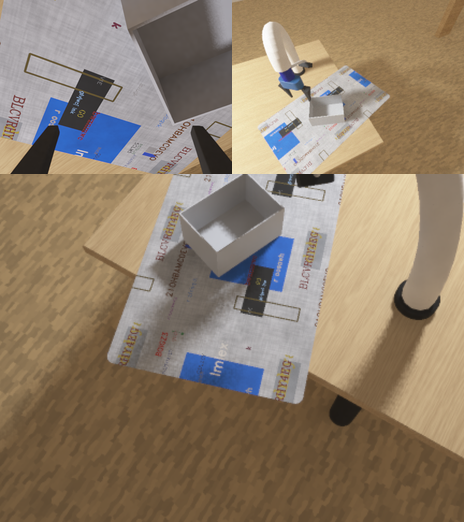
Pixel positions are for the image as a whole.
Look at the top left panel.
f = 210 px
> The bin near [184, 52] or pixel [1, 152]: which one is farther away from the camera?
pixel [1, 152]
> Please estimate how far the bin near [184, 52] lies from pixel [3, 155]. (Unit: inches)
15 in
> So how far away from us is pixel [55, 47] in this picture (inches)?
11 in
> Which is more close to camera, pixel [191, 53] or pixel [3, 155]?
pixel [191, 53]
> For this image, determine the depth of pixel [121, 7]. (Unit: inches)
10 in
